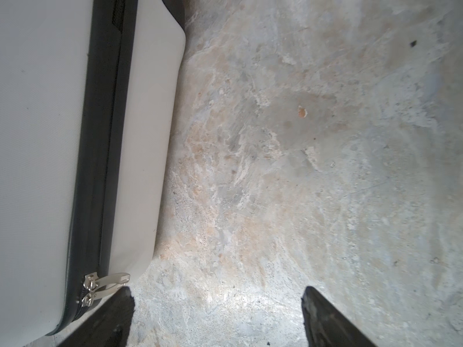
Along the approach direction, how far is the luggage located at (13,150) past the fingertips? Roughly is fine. ~5 centimetres
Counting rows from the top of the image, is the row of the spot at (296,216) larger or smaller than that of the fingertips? smaller
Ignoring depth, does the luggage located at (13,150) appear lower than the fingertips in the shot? no
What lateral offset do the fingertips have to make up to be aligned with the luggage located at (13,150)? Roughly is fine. 11 centimetres to the left
